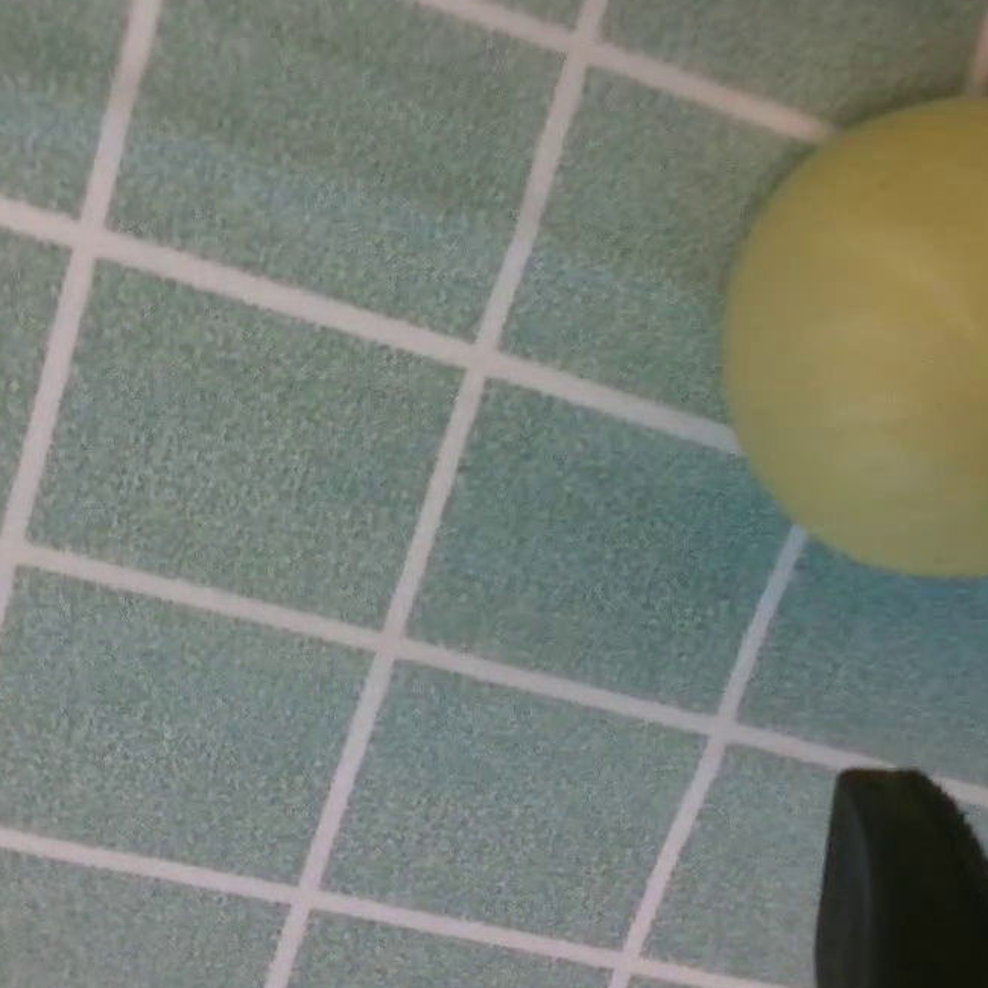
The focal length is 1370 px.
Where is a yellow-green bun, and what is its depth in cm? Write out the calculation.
Position in the image: (970, 312)
Edge pixels: (965, 99), (965, 575)
Size in the image = 575 - 99 = 476 px
Physical size ≈ 5.5 cm
Distance = focal length * physical size / size in the image = 1370 * 5.5 / 476 = 15.8 cm
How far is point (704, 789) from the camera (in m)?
0.196
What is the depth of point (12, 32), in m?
0.157
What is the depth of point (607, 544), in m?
0.184
